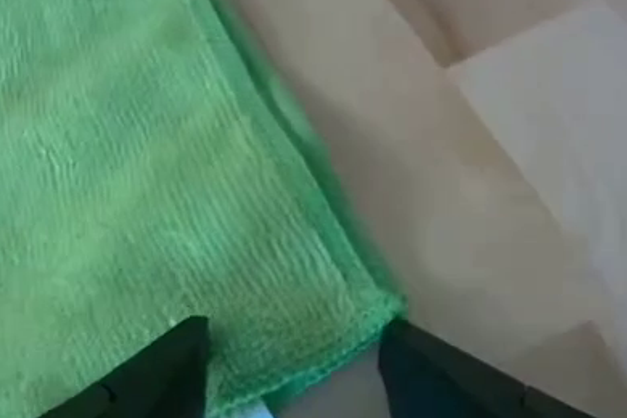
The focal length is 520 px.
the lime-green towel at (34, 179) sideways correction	7 centimeters to the left
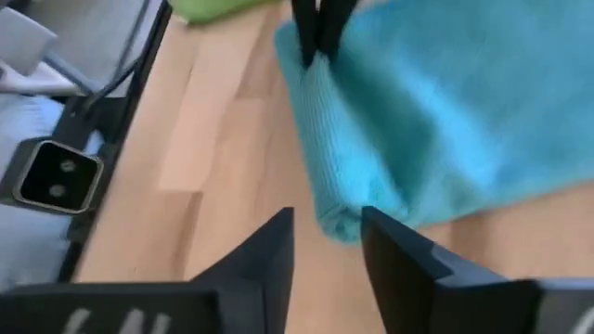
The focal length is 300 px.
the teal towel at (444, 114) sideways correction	6 centimeters to the right
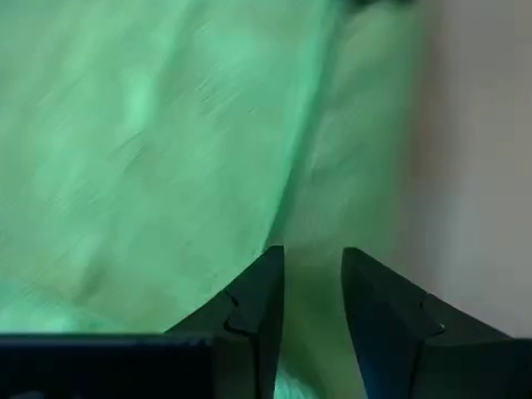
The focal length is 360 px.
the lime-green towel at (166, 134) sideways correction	6 centimeters to the left
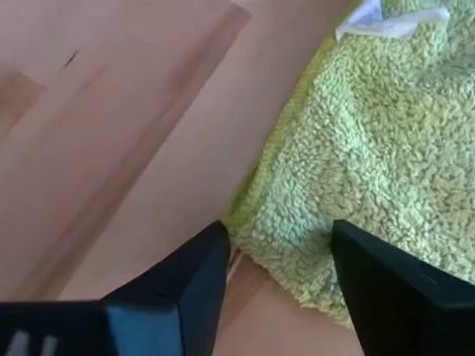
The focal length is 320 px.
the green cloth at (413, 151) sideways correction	5 centimeters to the right
